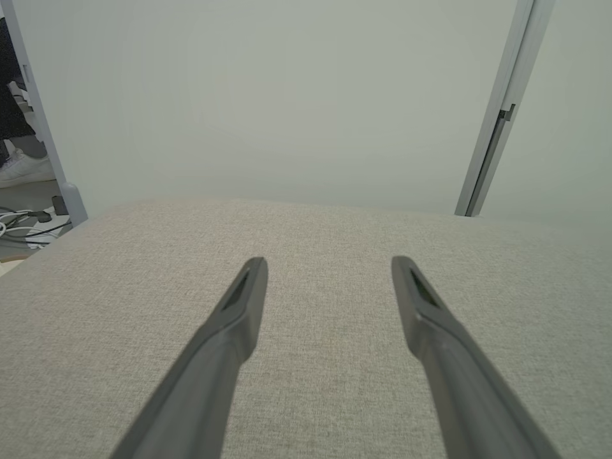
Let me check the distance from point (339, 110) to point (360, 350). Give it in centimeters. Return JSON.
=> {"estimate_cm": 56.4}
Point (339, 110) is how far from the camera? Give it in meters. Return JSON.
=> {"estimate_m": 0.670}
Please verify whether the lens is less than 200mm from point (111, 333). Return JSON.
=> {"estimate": false}
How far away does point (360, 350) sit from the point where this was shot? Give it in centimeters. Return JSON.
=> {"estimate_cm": 22.2}
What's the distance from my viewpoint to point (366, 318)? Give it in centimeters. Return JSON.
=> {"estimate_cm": 24.8}
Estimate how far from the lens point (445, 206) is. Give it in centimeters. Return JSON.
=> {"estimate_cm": 74.4}
